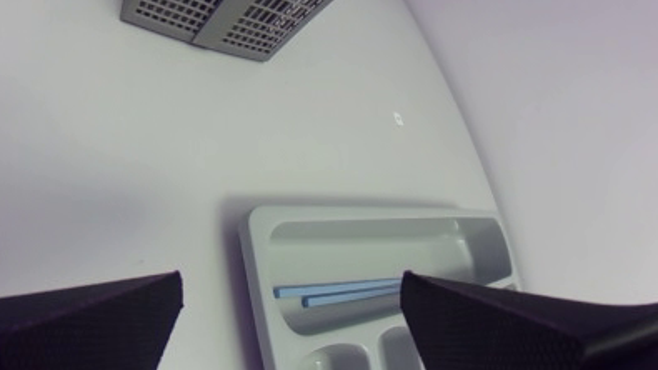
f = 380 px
<question>Which one is more in the foreground, the spot at pixel (9, 59) or the spot at pixel (75, 294)?</question>
<answer>The spot at pixel (75, 294)</answer>
<question>how far is it the spot at pixel (617, 115) to the spot at pixel (340, 362)
No need to be exact.</question>
<answer>About 0.59 m</answer>
<question>Identify whichever of the spot at pixel (15, 82) and the spot at pixel (617, 115) lies farther from the camera.</question>
<answer>The spot at pixel (617, 115)</answer>
<question>Please determine whether the spot at pixel (360, 315) is closer to the camera than the spot at pixel (440, 250). Answer yes or no.</question>
<answer>Yes</answer>
<question>Give me the direct distance from the spot at pixel (75, 294) to the spot at pixel (9, 59). No need to be exact.</question>
<answer>About 0.21 m</answer>
<question>From the camera, how far is the spot at pixel (340, 362)? No need to be exact.</question>
<answer>About 0.23 m</answer>
